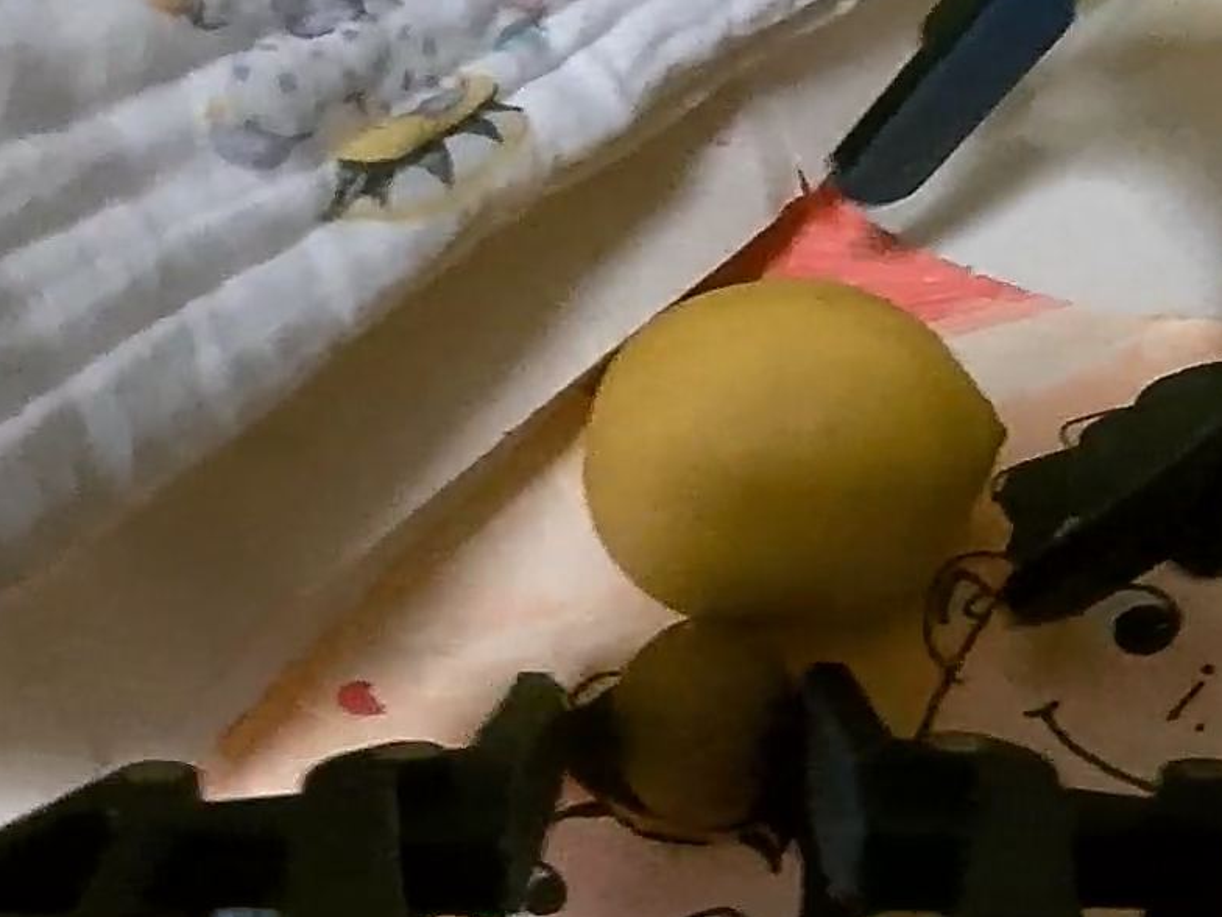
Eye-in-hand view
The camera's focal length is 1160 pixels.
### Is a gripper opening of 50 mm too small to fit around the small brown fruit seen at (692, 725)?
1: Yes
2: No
2

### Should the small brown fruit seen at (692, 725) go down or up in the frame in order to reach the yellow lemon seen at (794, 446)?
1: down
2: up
2

